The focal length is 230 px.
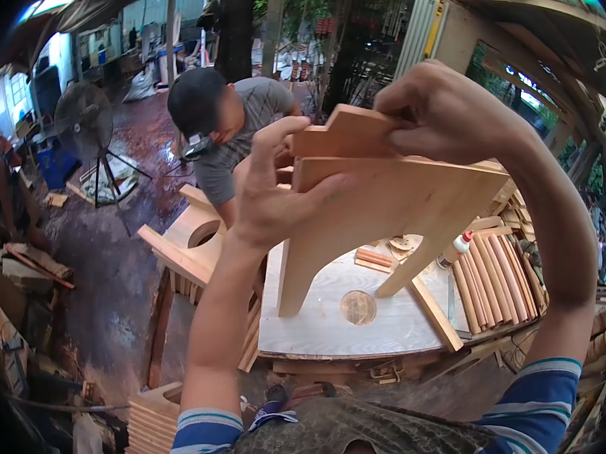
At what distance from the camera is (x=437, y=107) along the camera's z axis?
0.123m

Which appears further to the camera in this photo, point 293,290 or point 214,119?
point 214,119

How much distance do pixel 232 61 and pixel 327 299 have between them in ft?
7.130

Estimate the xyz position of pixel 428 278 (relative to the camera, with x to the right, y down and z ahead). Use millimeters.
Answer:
(460, 195, 758)

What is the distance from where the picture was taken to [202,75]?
458 mm

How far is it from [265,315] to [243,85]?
2.521 ft

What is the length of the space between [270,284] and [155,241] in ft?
1.958

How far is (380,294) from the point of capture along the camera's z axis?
68.5 cm

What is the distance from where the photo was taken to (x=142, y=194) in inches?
82.41

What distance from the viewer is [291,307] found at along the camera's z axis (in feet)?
1.837

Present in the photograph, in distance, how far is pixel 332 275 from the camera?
0.741m

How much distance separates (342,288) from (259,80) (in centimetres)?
78.1

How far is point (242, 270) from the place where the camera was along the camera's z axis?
242mm

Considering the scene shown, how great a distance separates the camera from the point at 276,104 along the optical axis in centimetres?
78.9

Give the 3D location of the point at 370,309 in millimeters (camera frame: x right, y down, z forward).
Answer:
(208, 258, 673)

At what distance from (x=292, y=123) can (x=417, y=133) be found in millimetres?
99

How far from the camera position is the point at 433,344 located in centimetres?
59.4

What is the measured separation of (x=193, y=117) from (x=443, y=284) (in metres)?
0.992

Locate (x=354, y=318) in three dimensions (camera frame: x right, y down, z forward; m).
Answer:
(0.151, 0.273, 0.643)
